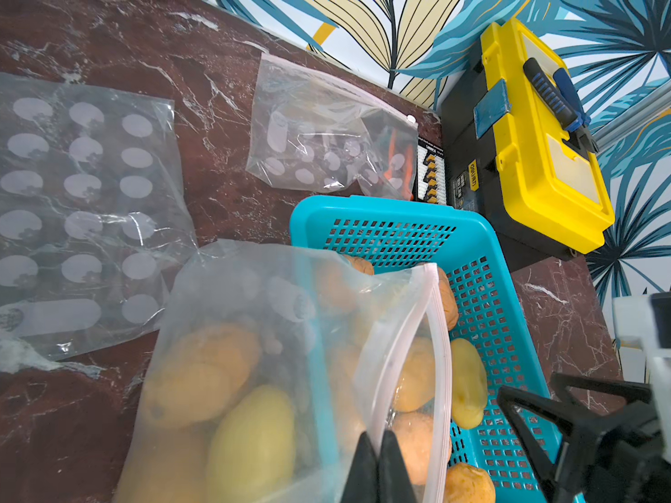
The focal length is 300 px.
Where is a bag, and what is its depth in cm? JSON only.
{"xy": [330, 136], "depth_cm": 45.0}
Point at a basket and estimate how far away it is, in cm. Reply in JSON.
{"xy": [399, 234], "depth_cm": 34.8}
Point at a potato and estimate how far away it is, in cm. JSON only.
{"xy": [469, 491], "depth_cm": 29.9}
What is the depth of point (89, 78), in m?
0.317
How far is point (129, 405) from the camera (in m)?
0.247
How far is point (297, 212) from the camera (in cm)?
26.5
